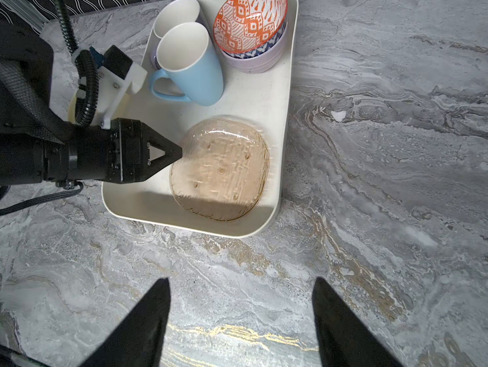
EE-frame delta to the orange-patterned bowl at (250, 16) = Right 2 centimeters, then up 13 centimeters, then forward 37 centimeters
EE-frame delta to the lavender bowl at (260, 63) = Right 4 centimeters, then up 7 centimeters, then forward 30 centimeters
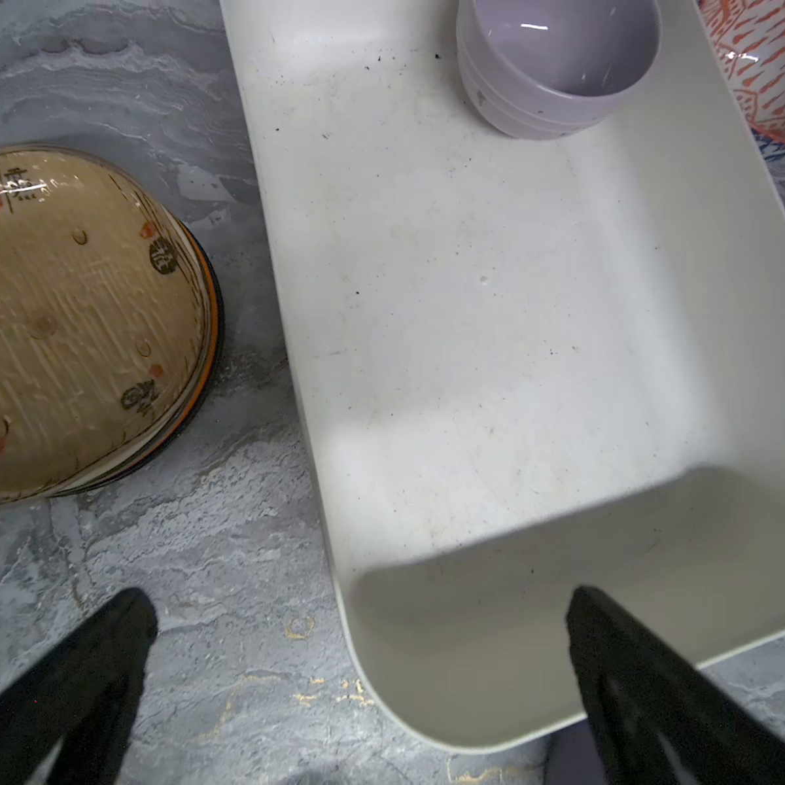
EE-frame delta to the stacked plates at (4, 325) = Left 16 centimeters, then up 1 centimeter, then forward 13 centimeters
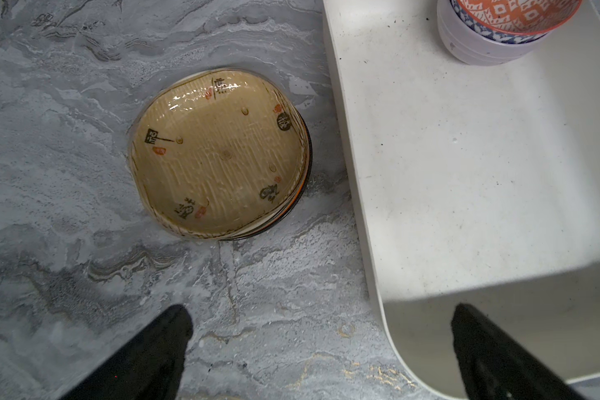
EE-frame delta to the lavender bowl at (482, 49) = Right 16 centimeters, then up 6 centimeters, then forward 22 centimeters
